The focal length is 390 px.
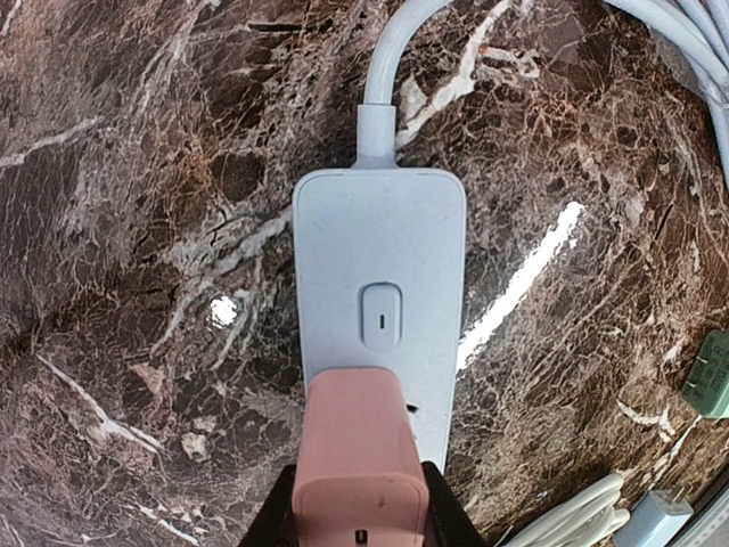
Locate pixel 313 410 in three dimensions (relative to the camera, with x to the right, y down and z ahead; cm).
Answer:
(-1.0, 3.3, 9.0)

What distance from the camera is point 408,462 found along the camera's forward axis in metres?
0.07

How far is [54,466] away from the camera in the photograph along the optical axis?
0.15 meters

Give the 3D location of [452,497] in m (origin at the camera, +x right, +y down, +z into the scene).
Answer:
(0.021, 0.047, 0.072)

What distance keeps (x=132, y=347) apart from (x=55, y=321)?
0.04 meters

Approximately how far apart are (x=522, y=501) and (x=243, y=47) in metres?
0.23

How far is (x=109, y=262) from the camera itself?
0.12 m

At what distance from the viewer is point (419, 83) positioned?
0.11 meters

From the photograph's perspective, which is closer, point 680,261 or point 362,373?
point 362,373

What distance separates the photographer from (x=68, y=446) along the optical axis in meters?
0.15

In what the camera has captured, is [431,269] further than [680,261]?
No

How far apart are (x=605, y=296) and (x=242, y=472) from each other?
0.551ft

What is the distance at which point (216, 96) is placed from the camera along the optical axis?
10.9 cm

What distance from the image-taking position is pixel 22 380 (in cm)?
13.5

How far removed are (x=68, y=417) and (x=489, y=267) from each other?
0.19 m

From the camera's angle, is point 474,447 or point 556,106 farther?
point 474,447

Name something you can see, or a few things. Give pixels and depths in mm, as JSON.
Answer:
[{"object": "pink plug", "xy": [360, 462], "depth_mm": 71}, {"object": "power strip", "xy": [379, 262], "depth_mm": 97}]

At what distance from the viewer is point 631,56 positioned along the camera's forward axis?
0.11 m
